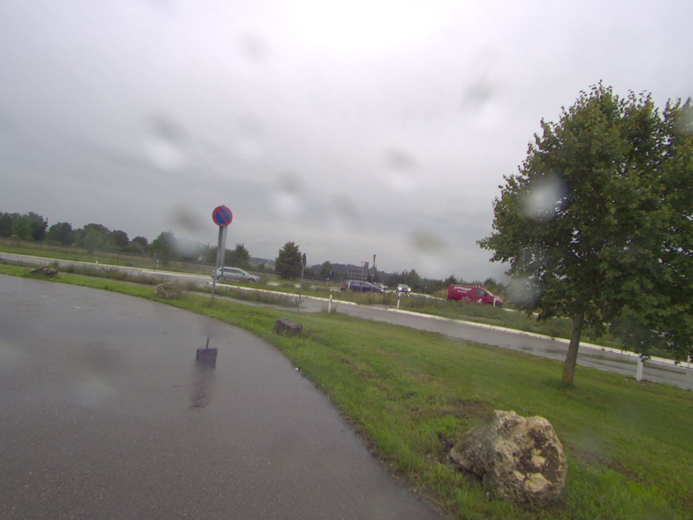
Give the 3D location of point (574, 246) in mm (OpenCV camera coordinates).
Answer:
(4925, -271, 9116)

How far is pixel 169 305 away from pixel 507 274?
8.58 meters

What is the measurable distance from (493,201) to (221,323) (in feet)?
21.6

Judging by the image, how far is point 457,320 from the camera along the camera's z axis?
86.1 feet

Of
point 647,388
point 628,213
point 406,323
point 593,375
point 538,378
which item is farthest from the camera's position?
point 406,323

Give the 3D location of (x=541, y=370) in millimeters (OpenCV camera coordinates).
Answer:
(5281, 2874, 11363)

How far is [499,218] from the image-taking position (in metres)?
8.74

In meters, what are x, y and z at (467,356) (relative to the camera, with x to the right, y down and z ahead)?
(3.39, 2.61, 11.80)

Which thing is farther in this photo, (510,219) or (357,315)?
(357,315)

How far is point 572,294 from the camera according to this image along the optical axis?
7.23 m

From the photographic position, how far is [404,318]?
1006 inches

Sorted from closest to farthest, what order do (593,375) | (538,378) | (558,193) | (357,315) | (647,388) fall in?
(558,193) → (538,378) → (647,388) → (593,375) → (357,315)

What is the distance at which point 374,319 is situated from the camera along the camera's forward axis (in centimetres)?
2362

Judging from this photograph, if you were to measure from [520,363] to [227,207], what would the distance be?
9762 millimetres

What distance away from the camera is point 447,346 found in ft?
48.4

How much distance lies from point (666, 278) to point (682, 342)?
1882 mm

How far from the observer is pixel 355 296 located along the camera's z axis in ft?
113

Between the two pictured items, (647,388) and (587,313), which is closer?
(587,313)

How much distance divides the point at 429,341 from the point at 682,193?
10.1m

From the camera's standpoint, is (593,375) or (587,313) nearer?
(587,313)

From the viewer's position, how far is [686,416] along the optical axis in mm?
7472

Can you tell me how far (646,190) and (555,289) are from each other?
7.83ft

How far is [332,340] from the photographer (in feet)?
27.3
